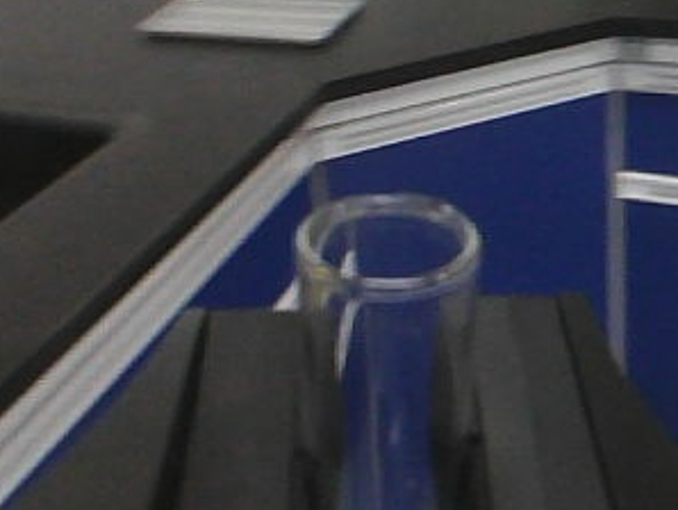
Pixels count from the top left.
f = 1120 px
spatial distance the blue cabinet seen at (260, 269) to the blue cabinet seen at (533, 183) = 368 millimetres.
